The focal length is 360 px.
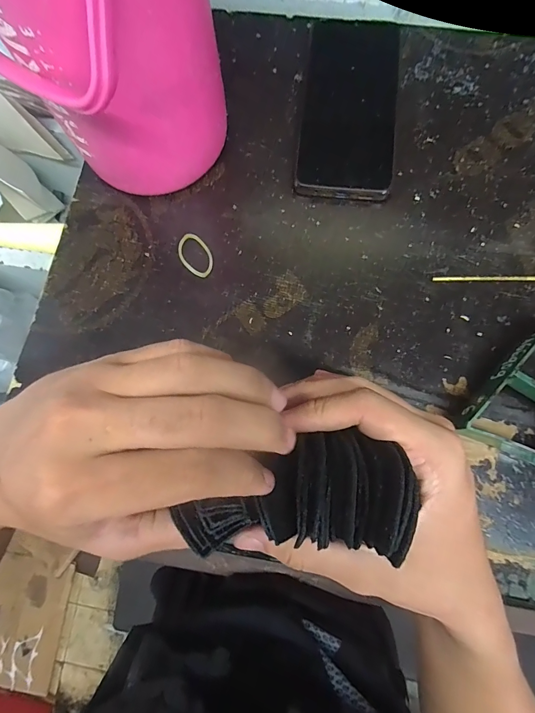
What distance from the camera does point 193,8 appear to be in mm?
189

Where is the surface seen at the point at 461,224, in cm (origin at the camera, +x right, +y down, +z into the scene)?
(14.5, -9.9, 27.0)

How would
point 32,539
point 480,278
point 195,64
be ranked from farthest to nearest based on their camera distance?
point 32,539 > point 480,278 > point 195,64

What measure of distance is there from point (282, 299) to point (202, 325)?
0.06 m

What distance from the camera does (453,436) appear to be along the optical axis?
161 millimetres

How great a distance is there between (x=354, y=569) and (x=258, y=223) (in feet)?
0.76

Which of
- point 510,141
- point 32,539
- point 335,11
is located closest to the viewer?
point 510,141

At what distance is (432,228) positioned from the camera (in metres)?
0.27

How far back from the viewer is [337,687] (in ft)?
1.04

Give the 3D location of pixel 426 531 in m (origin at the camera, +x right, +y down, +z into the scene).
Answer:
(0.070, 0.077, 0.158)

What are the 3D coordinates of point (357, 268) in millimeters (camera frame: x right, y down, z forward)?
(66, -65, 264)

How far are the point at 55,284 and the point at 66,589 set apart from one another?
165.7 cm

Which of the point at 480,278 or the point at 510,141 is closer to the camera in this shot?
the point at 480,278

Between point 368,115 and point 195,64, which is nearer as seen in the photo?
point 195,64

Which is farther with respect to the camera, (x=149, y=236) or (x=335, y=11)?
(x=335, y=11)

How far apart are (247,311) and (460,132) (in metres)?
0.22

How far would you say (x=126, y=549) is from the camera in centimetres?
16.4

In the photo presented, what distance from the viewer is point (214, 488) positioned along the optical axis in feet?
0.45

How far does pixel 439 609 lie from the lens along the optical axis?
16.4 cm

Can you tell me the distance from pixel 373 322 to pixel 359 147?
0.14 meters

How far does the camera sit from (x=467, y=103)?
293 millimetres

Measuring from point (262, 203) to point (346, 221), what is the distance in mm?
66

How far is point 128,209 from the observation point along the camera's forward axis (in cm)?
27.9
